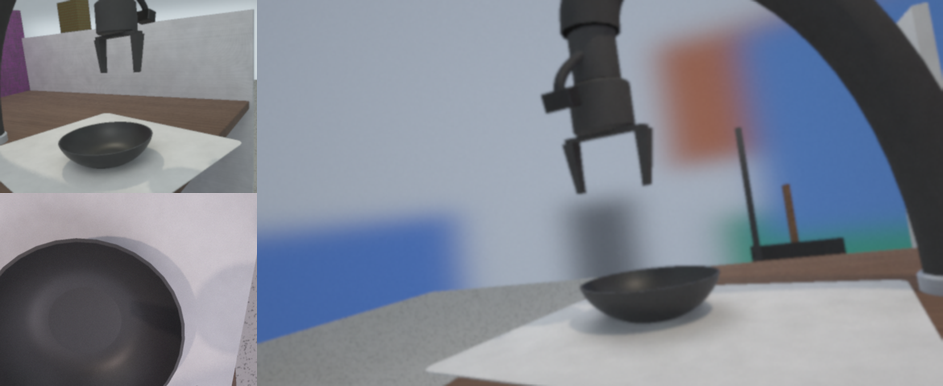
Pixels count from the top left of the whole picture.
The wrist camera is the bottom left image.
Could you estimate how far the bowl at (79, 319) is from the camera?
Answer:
Depth: 11.1 in.
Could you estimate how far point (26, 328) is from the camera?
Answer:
Depth: 10.7 in.
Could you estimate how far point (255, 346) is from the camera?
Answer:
Depth: 41.5 in.
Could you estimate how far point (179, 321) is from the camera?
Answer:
Depth: 9.6 in.
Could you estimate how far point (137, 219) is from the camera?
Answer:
Depth: 10.2 in.
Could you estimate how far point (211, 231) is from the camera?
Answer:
Depth: 10.6 in.
